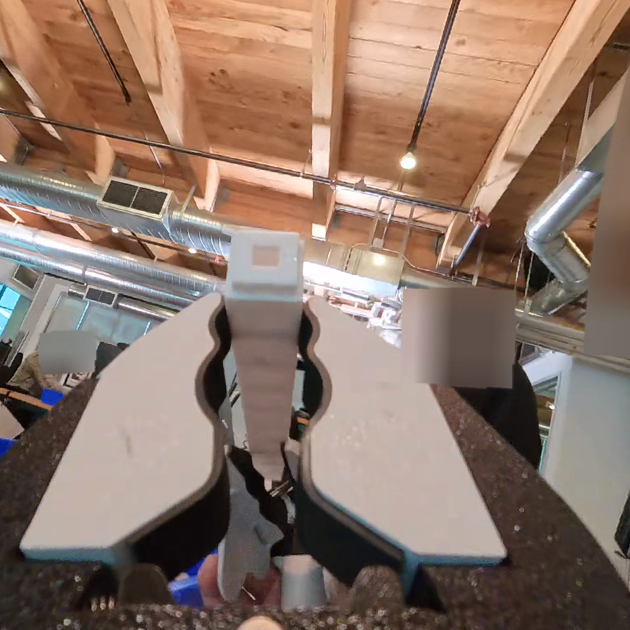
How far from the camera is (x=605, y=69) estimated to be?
278.2 cm

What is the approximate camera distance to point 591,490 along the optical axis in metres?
3.797

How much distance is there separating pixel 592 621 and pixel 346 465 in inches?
1.40

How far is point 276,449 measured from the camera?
0.195 m

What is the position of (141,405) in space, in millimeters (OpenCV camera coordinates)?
(-34, 18, 82)

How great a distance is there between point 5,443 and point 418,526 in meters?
0.576

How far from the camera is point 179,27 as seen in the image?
124.51 inches

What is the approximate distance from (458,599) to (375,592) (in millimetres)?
10

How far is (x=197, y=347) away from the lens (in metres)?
0.100

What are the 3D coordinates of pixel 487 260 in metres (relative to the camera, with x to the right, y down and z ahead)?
(1.649, -0.507, 4.726)

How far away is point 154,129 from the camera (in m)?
4.288

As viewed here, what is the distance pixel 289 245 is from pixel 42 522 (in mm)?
79

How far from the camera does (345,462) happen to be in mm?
75

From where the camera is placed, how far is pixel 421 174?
3996mm

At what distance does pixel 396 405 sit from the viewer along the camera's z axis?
8.9 cm

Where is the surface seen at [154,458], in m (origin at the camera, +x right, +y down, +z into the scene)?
(-0.028, 0.024, 0.072)
